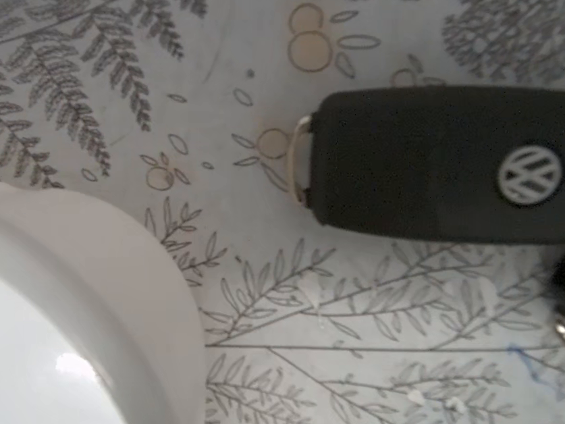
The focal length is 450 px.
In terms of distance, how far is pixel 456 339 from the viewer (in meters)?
0.140

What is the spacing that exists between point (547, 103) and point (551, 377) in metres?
0.071

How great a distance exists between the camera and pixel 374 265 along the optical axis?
136 millimetres

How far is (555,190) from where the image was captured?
0.118 meters

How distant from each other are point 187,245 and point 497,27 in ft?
0.312

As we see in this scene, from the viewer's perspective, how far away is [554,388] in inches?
5.64

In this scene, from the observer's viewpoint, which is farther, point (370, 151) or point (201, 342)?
point (201, 342)

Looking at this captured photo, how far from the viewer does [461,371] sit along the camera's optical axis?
142mm

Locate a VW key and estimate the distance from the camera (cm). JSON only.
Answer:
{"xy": [459, 165], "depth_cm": 11.6}

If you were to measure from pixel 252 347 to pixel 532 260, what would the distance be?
7.8 cm

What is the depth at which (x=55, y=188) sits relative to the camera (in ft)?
0.423

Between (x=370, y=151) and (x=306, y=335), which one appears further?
(x=306, y=335)

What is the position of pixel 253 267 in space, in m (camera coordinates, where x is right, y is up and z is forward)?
(-0.010, -0.015, 0.135)

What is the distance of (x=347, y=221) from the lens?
119 mm

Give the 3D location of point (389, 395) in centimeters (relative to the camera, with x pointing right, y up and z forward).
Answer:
(2.9, -5.0, 14.3)

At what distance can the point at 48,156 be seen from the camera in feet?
0.418
